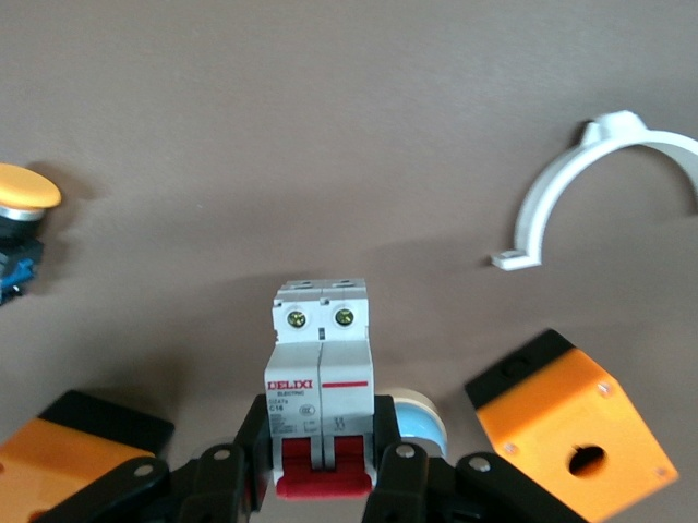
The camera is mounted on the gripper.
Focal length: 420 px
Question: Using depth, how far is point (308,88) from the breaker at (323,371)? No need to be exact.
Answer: Best guess: 16 cm.

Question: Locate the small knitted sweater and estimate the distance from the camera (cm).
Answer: This image doesn't seem to have a small knitted sweater in it.

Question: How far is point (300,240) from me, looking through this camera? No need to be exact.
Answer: 26 cm or so.

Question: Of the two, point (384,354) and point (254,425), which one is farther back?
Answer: Point (384,354), I'd say.

